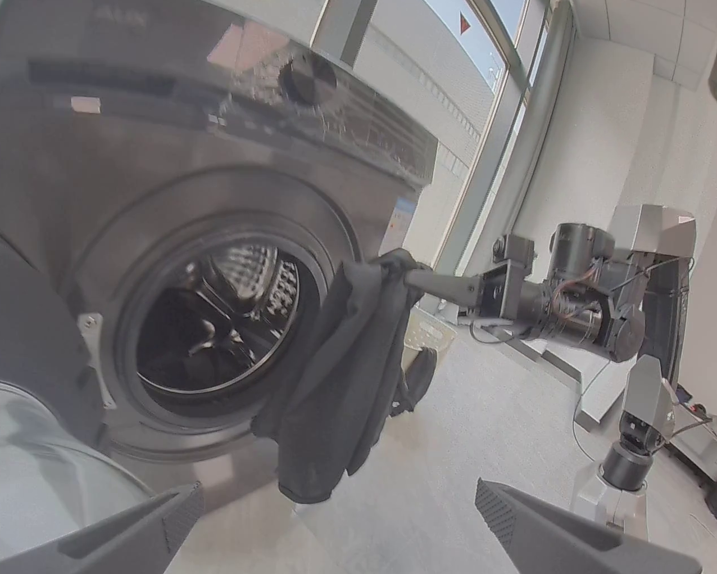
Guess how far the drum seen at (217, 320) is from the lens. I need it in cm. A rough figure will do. The drum seen at (217, 320) sits about 66 cm away.
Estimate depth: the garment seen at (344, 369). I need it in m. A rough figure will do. Maybe 0.26 m.
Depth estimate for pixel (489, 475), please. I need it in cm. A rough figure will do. I'd say 86 cm.
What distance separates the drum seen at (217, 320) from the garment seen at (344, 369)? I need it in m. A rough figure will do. Roughly 0.52 m.
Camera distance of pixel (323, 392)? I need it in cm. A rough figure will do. 26 cm.
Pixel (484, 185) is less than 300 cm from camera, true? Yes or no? yes
